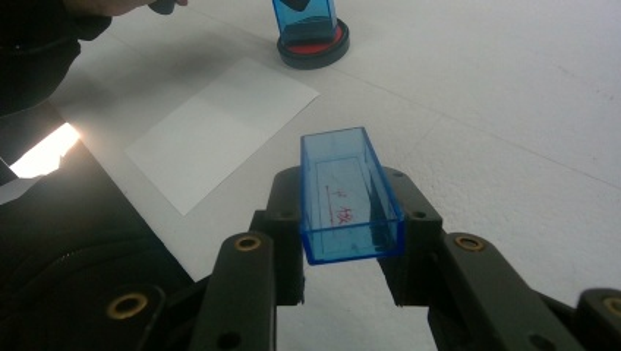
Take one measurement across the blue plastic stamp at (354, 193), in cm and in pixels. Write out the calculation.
True size: about 2.3 cm
Opposite edges: (302, 200), (390, 189)
Size in pixels = sqrt((390 - 302)^2 + (200 - 189)^2) = 89 px
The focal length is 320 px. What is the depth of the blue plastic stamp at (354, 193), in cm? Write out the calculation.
Distance = focal length * true size / size in pixels = 320 * 2.3 / 89 = 8.3 cm
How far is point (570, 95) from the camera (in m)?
0.22
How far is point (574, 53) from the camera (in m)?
0.24
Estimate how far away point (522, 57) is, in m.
0.25
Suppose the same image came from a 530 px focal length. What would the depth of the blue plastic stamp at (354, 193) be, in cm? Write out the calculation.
Distance = focal length * true size / size in pixels = 530 * 2.3 / 89 = 13.7 cm
